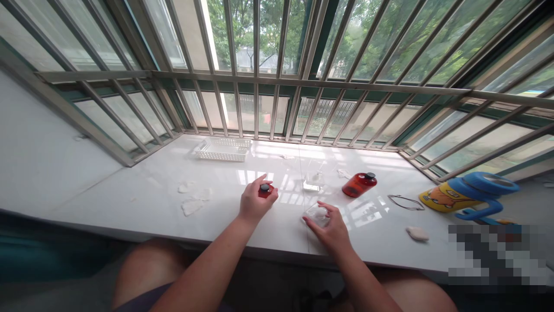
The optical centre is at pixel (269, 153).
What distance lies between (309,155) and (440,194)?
1.664ft

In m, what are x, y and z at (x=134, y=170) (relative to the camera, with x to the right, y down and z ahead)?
(-0.615, 0.101, 0.611)

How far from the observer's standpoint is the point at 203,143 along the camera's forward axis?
0.718 m

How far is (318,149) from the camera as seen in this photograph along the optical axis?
80.9 cm

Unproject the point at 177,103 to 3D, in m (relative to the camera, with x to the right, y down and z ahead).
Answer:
(-0.549, -0.399, 0.803)

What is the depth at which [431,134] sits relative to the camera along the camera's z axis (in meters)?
0.721

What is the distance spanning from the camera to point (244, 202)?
365 mm

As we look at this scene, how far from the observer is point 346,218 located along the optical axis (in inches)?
53.08

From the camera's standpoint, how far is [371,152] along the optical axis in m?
0.832

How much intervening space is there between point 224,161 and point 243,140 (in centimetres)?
18.5

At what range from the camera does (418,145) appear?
0.778m

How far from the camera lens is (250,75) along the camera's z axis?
1.946 feet

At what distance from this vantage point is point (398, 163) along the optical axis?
79.9 centimetres

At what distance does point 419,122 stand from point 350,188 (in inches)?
25.98

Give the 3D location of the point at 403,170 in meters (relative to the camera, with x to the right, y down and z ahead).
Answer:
(0.780, 0.126, 0.768)

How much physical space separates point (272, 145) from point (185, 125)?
630 millimetres
